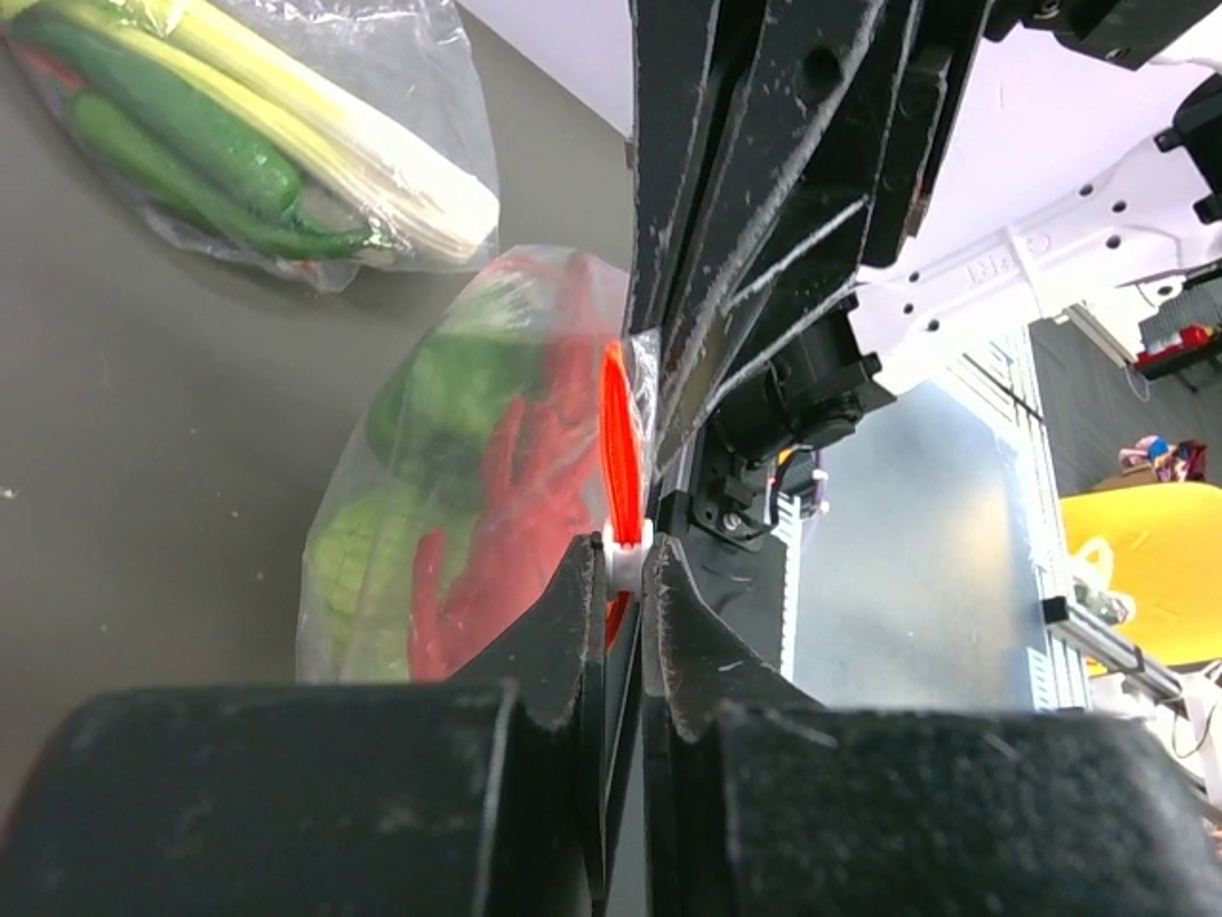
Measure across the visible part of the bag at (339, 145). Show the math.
Real span ~ 20.9 cm
Endpoints: (81, 145), (491, 145)
Apparent span = 491 - 81 = 410 px
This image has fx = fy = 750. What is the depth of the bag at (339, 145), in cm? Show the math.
Depth = focal length * real span / apparent span = 750 * 20.9 / 410 = 38.2 cm
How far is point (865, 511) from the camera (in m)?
0.698
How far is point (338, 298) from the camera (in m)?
0.445
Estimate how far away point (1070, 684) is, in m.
0.808
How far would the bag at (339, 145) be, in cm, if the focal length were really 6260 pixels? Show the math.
Depth = focal length * real span / apparent span = 6260 * 20.9 / 410 = 319.1 cm
